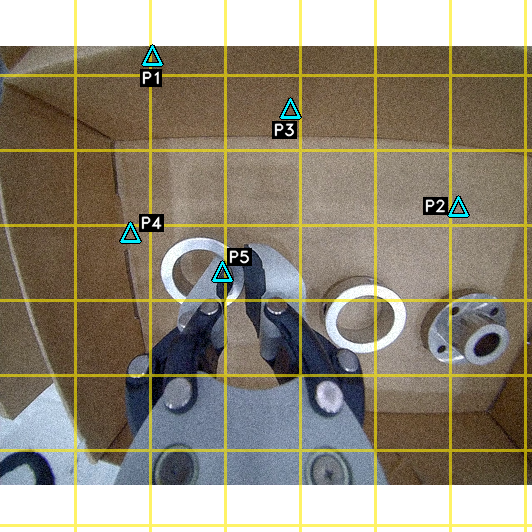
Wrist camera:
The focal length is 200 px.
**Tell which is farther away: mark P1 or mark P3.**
mark P3

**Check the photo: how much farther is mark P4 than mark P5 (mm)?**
29

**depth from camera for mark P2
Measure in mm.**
112

